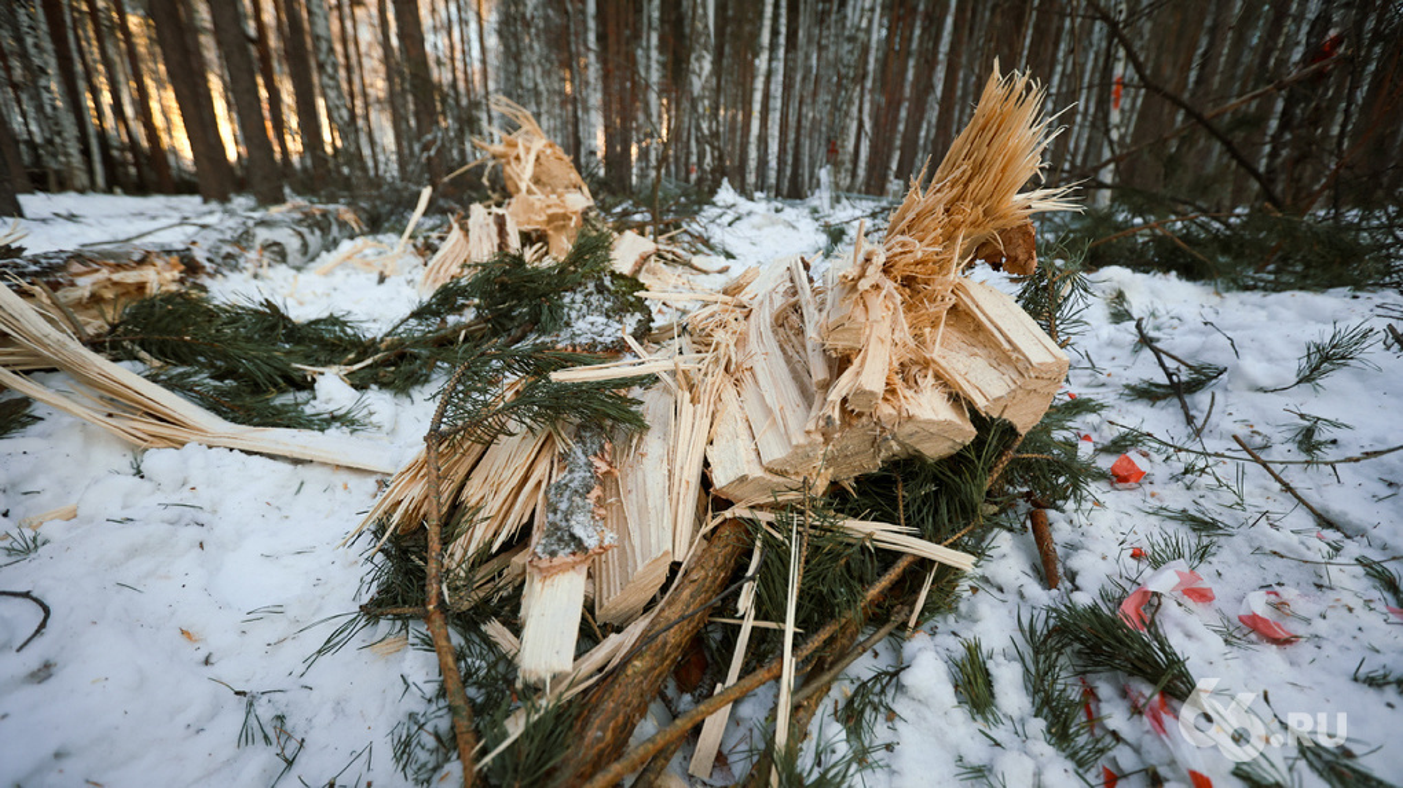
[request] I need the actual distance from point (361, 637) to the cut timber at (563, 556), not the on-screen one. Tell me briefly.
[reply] The distance of point (361, 637) from the cut timber at (563, 556) is about 34.7 cm.
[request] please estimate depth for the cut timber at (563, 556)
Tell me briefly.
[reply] In camera coordinates, the cut timber at (563, 556) has a depth of 80.4 cm.
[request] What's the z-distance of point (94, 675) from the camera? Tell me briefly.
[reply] From where the picture was taken, point (94, 675) is about 78.2 cm away.
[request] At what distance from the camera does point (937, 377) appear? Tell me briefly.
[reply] Point (937, 377) has a depth from the camera of 92.7 cm.
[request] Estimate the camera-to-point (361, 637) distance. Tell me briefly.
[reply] Point (361, 637) lies at roughly 88.6 cm from the camera.
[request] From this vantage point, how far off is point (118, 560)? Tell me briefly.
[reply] The depth of point (118, 560) is 92.6 cm.
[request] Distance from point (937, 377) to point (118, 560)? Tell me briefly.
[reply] The Euclidean distance from point (118, 560) to point (937, 377) measures 125.3 cm.
